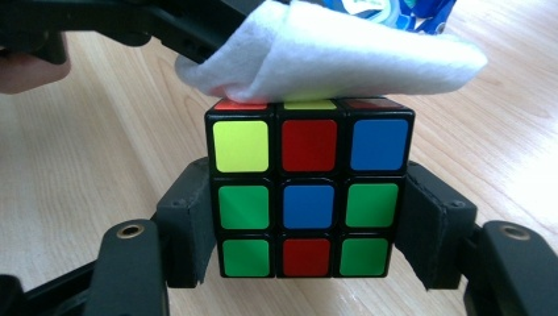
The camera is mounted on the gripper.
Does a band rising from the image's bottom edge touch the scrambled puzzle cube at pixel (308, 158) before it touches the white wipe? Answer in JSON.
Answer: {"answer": "yes"}
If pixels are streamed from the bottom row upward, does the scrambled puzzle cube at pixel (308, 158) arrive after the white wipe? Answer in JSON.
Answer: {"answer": "no"}
